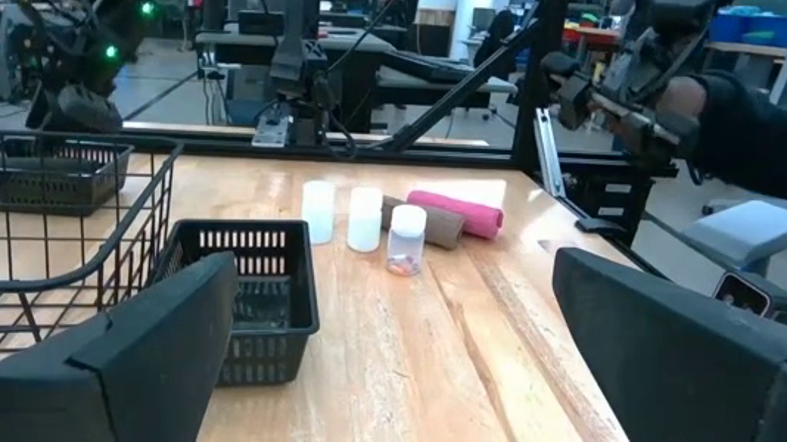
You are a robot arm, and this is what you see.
### Starting from the current fingertip position, how should the arm move in the gripper frame to reach the small black slotted bin at (266,314), in cm? A rough figure will do.
8 cm left, 18 cm down and 23 cm forward

### sideways move needed to align with the pink roll at (482,215), in cm? A rough figure will do.
13 cm right

### How far would my fingertips travel in a straight line to get to the brown roll at (445,223), in cm? A rough figure will do.
Approximately 41 cm

### How much does the wrist need to advance for the fingertips to be even with the pink roll at (482,215), in cm? A rough figure will do.
Approximately 39 cm

